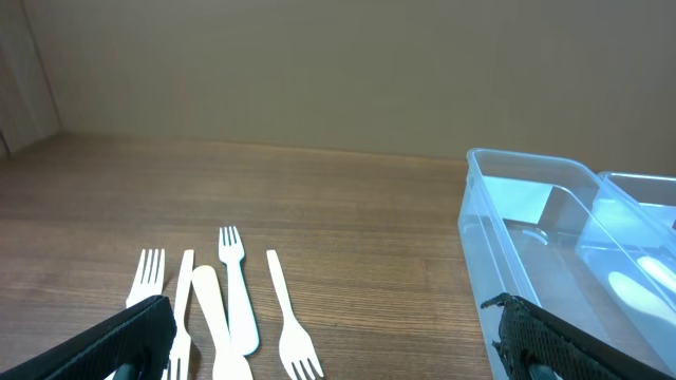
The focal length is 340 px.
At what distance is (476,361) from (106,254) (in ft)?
1.205

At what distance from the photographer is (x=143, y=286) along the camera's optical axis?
1.037 feet

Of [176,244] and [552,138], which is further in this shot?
[552,138]

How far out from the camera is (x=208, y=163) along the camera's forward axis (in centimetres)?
54.6

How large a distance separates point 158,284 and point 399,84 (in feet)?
1.459

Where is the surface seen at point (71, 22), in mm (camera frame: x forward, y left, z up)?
(539, 425, 268)

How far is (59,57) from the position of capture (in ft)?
1.861

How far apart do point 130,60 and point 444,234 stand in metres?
0.566

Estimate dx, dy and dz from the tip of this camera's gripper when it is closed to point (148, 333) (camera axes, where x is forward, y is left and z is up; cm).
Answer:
(-1.2, 4.6, -0.1)

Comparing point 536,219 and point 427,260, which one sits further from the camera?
point 536,219

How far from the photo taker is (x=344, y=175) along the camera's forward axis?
54.0 cm

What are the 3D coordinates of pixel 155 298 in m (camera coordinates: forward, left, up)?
(0.089, 0.048, -0.028)

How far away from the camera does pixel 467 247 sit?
1.261ft

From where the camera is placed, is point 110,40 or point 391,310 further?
point 110,40

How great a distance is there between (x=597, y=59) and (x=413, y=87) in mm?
281

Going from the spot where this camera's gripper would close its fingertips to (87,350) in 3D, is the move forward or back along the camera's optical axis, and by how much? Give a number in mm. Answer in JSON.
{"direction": "back", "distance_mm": 31}

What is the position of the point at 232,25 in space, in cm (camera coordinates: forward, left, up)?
(52.9, 16.5, 25.7)

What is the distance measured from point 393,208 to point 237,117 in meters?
0.327

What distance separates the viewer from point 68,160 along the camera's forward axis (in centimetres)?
52.4

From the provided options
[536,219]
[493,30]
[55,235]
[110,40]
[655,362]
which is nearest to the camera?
[655,362]

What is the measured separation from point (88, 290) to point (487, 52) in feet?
1.940

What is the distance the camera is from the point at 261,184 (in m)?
0.499

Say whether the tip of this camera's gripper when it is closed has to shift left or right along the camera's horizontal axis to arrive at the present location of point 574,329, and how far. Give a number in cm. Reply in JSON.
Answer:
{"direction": "right", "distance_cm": 5.1}

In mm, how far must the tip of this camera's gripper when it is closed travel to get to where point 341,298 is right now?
237

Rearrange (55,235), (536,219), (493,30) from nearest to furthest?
(55,235)
(536,219)
(493,30)

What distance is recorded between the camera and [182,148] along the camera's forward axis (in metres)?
0.592

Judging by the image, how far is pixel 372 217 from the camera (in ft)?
1.455
